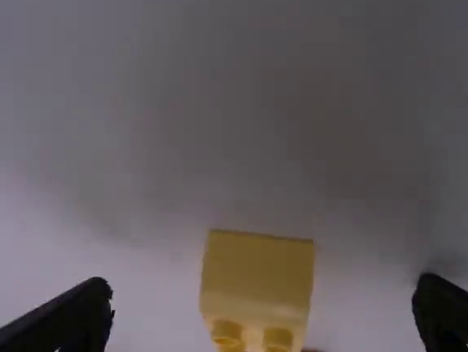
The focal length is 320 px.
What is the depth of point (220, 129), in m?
0.070
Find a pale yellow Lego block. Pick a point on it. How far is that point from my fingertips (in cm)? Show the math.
Where the fingertips would meet: pixel (264, 294), depth: about 9.5 cm
Pale yellow Lego block: pixel (257, 275), depth: about 9.2 cm
Ahead = object depth - fingertip depth = 9.2 - 9.5 = -0.3 cm
Right of the fingertips: about -0.2 cm
Down from the fingertips: about -0.7 cm
Straight-line distance = sqrt(ahead^2 + right^2 + down^2) = sqrt((-0.3)^2 + (-0.2)^2 + (-0.7)^2) = 0.8 cm
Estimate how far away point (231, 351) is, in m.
0.106
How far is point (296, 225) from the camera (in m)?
0.089
